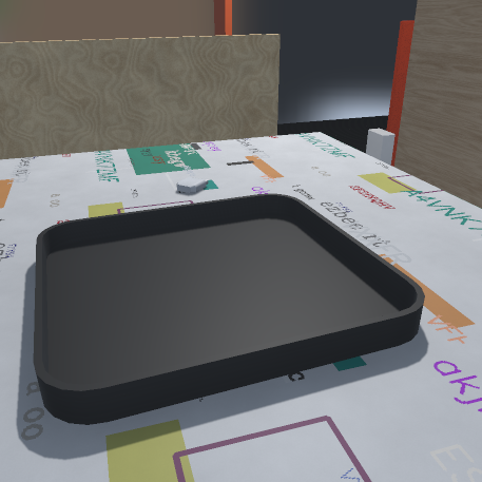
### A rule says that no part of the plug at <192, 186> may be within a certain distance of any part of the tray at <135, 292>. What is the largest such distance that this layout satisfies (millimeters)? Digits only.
99

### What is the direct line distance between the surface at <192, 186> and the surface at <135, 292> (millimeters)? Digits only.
258

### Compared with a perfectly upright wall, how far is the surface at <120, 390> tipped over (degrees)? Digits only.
0

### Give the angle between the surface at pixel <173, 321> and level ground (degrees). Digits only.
0

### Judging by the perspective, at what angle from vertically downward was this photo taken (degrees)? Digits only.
64

